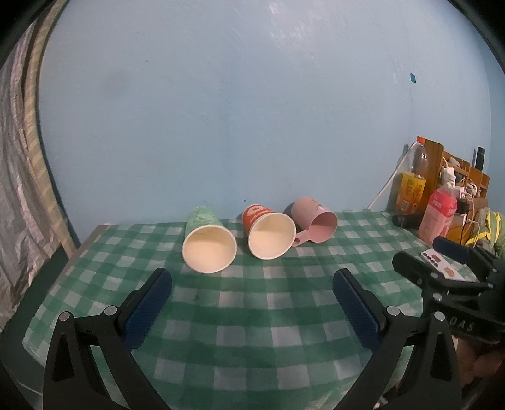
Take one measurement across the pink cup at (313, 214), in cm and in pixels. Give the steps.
True span ≈ 9.3 cm
Edge pixels: (313, 199), (315, 242)
Apparent span = √((315 - 313)² + (242 - 199)²) = 43 px
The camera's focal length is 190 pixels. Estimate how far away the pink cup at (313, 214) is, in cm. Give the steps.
Depth = focal length × true span / apparent span = 190 × 9.3 / 43 = 41.1 cm
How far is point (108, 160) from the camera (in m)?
0.356
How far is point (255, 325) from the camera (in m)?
0.219
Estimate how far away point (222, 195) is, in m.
0.442
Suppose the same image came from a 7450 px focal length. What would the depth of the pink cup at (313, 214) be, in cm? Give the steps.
Depth = focal length × true span / apparent span = 7450 × 9.3 / 43 = 1611.3 cm
